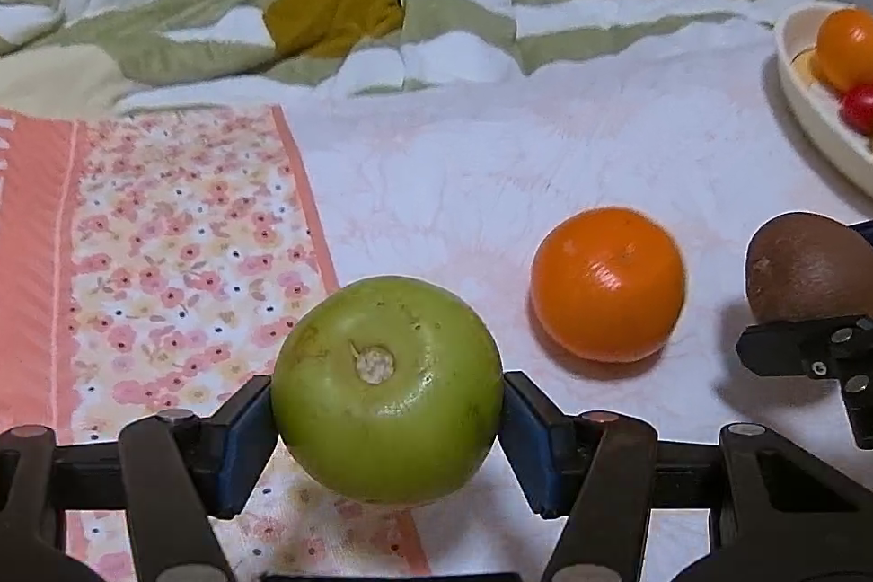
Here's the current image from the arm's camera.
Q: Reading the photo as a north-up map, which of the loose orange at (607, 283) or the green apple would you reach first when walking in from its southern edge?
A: the green apple
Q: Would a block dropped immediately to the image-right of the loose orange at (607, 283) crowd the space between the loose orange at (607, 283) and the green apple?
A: no
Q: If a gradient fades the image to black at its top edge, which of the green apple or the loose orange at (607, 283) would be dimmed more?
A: the loose orange
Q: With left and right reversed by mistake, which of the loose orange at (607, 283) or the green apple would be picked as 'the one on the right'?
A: the green apple
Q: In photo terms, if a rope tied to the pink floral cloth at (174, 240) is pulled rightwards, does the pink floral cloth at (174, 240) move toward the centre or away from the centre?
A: toward the centre
